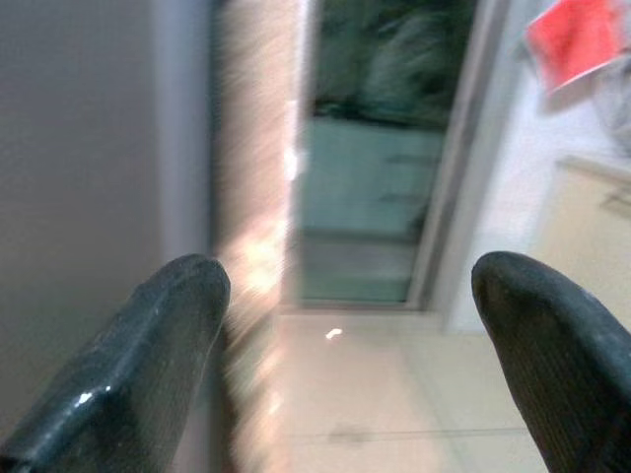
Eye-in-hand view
The point at column 502, row 300 is farther from the camera than the point at column 134, row 347 by 2.0 cm.
The distance of the point at column 502, row 300 from the point at column 134, row 347 is about 7.0 cm.
The distance separating the point at column 509, row 262 and the point at column 597, row 392 is roughly 3.0 cm.
Comparing the point at column 507, row 318 with the point at column 597, row 392, the object at greater depth is the point at column 507, row 318.
Looking through the camera, the point at column 546, row 266 is about 8.4 cm away.
